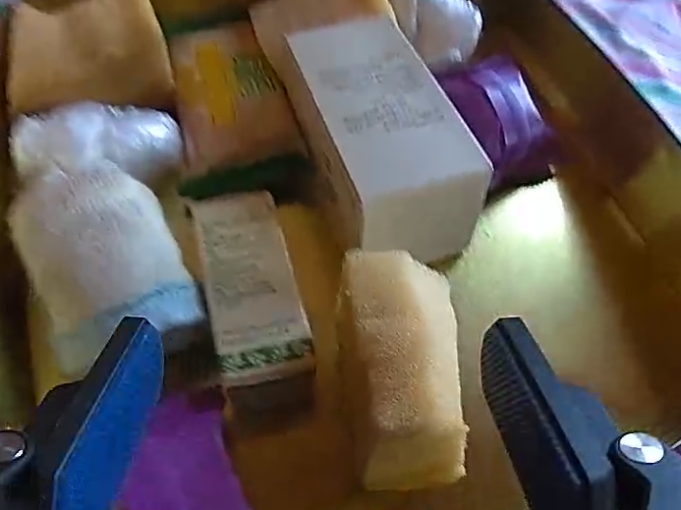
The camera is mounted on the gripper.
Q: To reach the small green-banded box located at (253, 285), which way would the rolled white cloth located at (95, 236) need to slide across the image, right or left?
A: right
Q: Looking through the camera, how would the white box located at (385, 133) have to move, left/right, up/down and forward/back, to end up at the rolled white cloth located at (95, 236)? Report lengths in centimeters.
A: left by 9.9 centimeters, then down by 3.5 centimeters, then back by 2.5 centimeters
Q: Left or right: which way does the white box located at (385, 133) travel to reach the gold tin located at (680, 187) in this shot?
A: right
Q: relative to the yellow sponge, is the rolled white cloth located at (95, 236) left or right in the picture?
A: left
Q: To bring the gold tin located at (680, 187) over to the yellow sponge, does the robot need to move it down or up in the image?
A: down
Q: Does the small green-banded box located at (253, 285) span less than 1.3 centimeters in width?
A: no
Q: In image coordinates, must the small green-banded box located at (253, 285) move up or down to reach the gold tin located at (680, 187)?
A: up
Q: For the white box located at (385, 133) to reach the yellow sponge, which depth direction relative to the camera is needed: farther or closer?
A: closer
